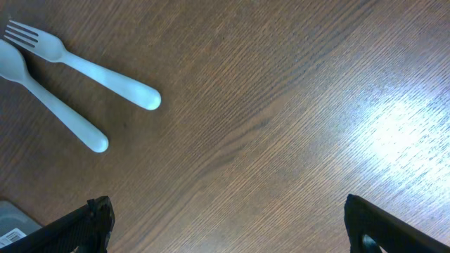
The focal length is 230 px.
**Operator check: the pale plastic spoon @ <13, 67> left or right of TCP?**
From what I can see, left.

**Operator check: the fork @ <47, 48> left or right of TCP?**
From what I can see, left.

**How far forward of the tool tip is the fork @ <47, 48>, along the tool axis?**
16.2 centimetres or so.

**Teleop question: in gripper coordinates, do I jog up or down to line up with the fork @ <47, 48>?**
Move up.

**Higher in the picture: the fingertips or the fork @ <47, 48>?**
In the picture, the fork @ <47, 48> appears higher than the fingertips.

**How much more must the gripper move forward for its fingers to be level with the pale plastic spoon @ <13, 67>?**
15.8 centimetres along the approach axis.

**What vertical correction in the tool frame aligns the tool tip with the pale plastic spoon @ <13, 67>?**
It's 3.0 centimetres up.

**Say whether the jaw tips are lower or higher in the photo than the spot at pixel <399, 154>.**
The jaw tips are lower in the photo.

